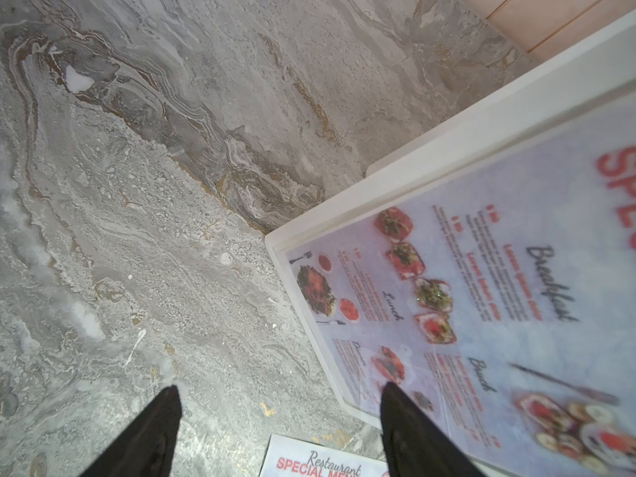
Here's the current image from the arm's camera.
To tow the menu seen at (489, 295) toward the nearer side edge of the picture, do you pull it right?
Yes.
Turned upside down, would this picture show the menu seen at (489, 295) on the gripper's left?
Yes.
